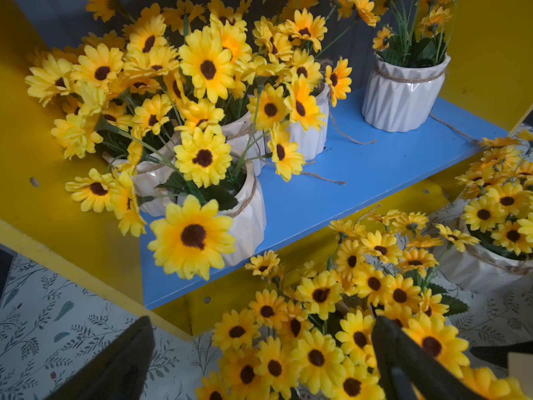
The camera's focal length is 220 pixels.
lateral move to align with the sunflower pot at (402, 90) (inches; count right as positive) ... 7.1
left or right from the gripper to the blue board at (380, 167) ... right
Image up/down needed from the gripper's centerline for the sunflower pot at (402, 90) ... up
